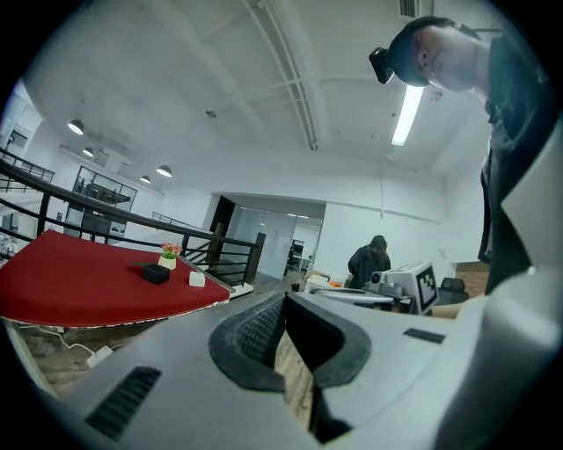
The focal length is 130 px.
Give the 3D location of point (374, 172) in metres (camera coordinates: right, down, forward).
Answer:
(1.866, -1.086, 2.305)

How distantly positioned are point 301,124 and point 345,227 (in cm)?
218.1

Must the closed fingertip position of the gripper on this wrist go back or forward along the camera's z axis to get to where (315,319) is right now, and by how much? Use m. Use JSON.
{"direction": "back", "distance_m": 0.041}

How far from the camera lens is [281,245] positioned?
4780mm

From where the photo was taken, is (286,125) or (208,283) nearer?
(208,283)

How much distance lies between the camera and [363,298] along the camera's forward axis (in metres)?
0.142

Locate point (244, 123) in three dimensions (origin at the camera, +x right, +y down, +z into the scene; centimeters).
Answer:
(-92.6, -248.5, 269.2)

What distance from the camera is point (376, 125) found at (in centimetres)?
175.4

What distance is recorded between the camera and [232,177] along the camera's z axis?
351.9 centimetres

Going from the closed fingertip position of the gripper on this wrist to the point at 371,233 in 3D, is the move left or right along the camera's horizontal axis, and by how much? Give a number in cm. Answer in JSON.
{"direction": "right", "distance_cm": 159.6}

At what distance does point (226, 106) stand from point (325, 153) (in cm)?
249.4

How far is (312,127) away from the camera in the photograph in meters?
2.231

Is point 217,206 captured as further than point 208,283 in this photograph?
Yes

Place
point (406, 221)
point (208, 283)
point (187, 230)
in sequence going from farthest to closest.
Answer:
point (406, 221), point (187, 230), point (208, 283)

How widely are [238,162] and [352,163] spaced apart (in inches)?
118.86

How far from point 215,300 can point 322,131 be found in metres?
3.057

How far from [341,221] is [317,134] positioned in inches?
73.21

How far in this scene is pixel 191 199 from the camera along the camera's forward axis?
4277 mm

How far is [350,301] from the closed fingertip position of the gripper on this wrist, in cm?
9.3

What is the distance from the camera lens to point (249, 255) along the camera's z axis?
2684 millimetres

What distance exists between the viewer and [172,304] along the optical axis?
436 millimetres

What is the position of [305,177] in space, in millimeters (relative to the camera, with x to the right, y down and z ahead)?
(492, -1043, 2786)

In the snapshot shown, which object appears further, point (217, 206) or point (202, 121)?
point (217, 206)

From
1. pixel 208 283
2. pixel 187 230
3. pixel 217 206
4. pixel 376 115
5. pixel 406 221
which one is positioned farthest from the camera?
pixel 217 206

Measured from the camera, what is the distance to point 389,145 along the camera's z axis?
1.997 meters

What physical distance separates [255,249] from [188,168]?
184.19 inches

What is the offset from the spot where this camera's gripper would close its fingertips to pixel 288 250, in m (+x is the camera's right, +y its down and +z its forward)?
(0.168, 0.826, 4.573)
